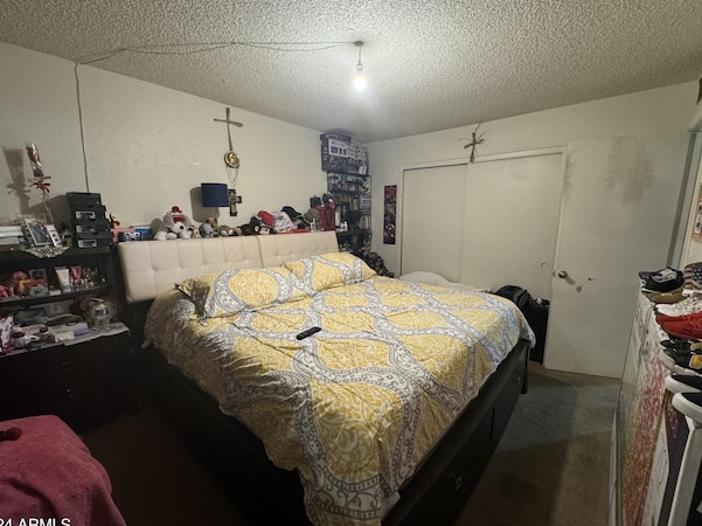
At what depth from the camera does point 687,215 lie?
240 centimetres

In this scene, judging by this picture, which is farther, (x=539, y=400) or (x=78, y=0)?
(x=539, y=400)

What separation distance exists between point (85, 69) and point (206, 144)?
88 cm

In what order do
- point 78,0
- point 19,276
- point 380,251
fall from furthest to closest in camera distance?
1. point 380,251
2. point 19,276
3. point 78,0

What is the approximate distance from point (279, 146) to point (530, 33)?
240 centimetres

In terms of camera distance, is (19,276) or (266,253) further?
(266,253)

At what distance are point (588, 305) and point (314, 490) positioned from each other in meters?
2.91

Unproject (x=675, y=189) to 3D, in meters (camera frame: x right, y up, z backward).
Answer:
(2.52, 0.56, -2.41)

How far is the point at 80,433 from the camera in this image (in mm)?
1960

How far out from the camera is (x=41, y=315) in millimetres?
2064

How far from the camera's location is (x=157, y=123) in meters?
2.52

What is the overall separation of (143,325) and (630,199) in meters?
4.08

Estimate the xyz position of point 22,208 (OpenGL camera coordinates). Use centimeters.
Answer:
(-213, 35, -200)

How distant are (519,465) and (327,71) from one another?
2.86 metres

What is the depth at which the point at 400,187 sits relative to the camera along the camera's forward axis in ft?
13.5

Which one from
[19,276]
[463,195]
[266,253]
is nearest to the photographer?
[19,276]

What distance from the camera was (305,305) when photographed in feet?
7.45

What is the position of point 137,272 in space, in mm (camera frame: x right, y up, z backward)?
(-1569, -75, -2253)

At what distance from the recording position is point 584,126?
9.32 ft

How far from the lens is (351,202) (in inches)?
166

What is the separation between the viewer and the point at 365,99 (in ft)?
9.16

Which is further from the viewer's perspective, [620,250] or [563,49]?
[620,250]

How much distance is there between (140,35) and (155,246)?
133cm
